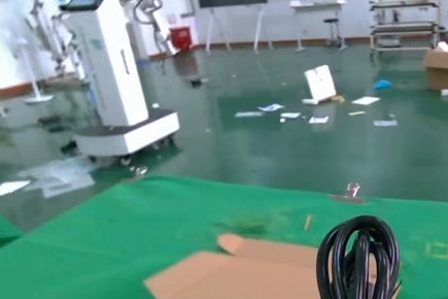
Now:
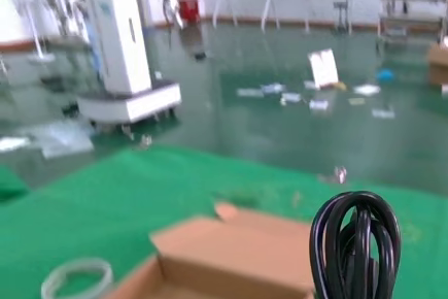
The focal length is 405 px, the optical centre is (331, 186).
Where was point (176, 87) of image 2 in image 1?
[174, 115]
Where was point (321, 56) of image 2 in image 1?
[317, 71]
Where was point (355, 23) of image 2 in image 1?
[347, 36]
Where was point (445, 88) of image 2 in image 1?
[444, 91]
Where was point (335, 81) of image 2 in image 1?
[333, 95]
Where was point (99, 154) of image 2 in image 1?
[97, 189]
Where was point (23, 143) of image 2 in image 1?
[24, 186]
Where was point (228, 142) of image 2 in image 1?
[230, 166]
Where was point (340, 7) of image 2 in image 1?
[331, 23]
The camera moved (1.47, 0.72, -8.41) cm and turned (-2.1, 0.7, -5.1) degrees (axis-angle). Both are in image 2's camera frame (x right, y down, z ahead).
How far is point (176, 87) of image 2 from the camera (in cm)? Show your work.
Match in image 1: (174, 115)
Lens distortion: small
With the camera's turn undone = (174, 115) rotated by (2.1, -0.7, 5.1) degrees = (175, 85)
Disparity in y = 85 - 87 = -2 px, too small to triangulate
Depth by eye: about 339.8 cm
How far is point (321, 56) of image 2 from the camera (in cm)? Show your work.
Match in image 1: (317, 71)
Lens distortion: small
With the camera's turn undone = (317, 71) rotated by (2.1, -0.7, 5.1) degrees = (323, 54)
Disparity in x = 323 - 321 = 2 px, too small to triangulate
Depth by eye: about 425.0 cm
